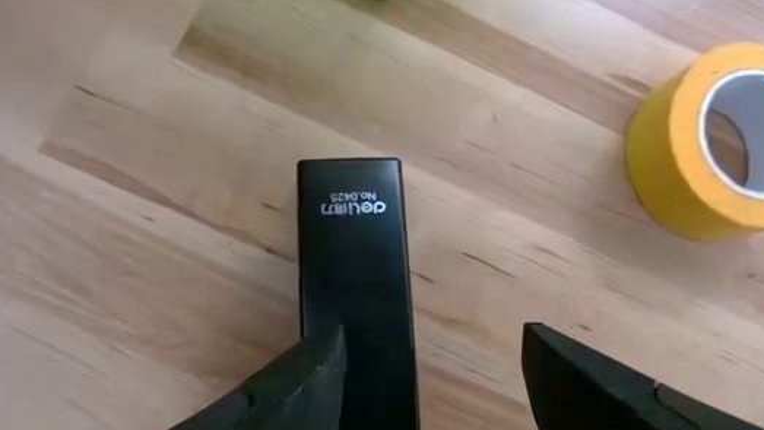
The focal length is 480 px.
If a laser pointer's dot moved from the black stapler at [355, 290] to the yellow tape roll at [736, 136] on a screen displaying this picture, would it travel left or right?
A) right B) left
A
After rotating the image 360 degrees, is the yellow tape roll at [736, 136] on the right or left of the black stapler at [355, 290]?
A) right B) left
A
